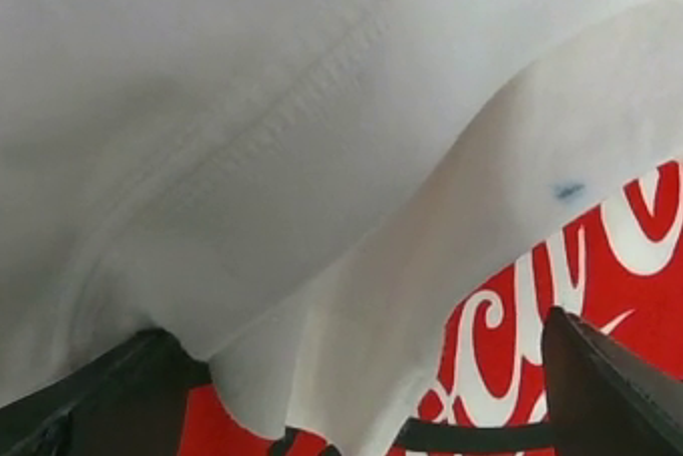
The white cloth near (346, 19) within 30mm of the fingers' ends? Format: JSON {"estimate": false}
